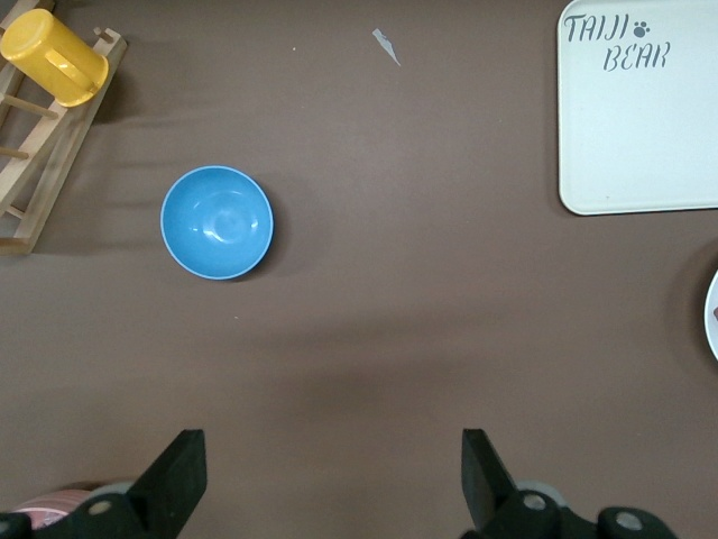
Q1. Give me the depth of the spot at (586, 304).
A1. Approximately 56.9 centimeters

Q2. What distance is the spot at (376, 236) from the camera at?
A2. Approximately 56.2 centimeters

Q3. What's the range from the camera to the spot at (374, 487)?
A3. Approximately 59.4 centimeters

Q4. Judge whether the spot at (343, 133) lies more than 24 centimeters away from the camera.
A4. Yep

Q5. Is it more than 100 centimeters from the camera to the spot at (304, 348)?
A5. Nope

Q6. How far does the spot at (688, 267) lie from the point of view of this shot?
A6. Approximately 56.4 centimeters

Q7. What's the z-distance of the spot at (563, 220) from the camera?
A7. Approximately 55.9 centimeters

Q8. If I drew a straight line from the spot at (304, 348) to the spot at (376, 236), how long would it be?
A8. Approximately 17.6 centimeters

